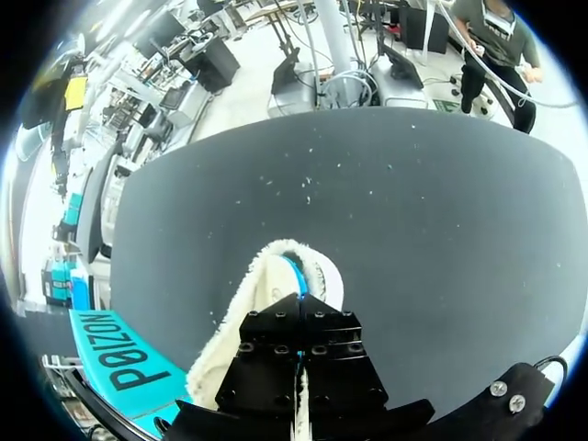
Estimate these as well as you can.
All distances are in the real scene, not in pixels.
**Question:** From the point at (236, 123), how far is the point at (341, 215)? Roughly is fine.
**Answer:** 1490 mm

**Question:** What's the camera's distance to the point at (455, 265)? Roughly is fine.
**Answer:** 135 mm

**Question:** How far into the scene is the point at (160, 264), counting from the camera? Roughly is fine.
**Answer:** 249 mm

